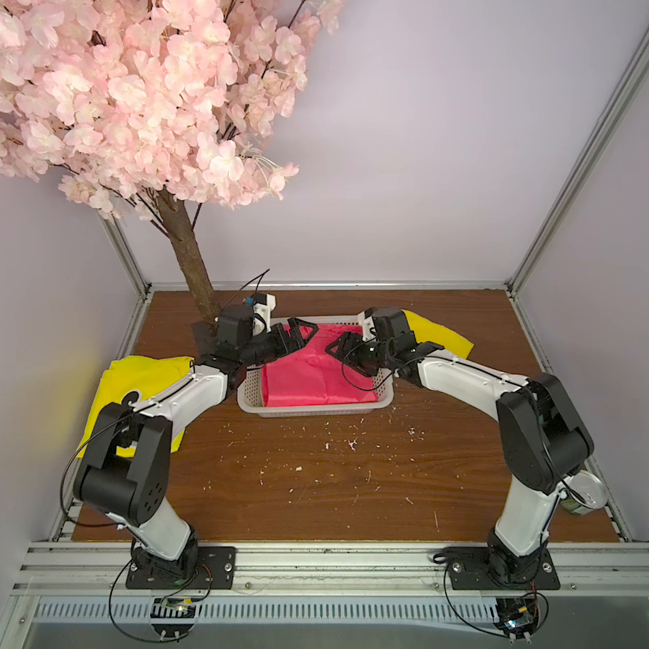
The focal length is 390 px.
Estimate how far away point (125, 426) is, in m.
0.510
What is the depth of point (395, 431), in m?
0.931
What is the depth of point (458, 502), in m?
0.829
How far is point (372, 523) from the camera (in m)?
0.803
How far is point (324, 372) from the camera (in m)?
0.928
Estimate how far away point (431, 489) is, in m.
0.855
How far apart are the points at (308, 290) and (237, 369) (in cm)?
58.2
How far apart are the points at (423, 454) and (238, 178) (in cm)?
74.2
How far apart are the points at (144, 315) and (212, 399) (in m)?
0.677
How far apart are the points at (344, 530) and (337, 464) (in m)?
0.133
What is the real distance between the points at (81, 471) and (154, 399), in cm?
11.7
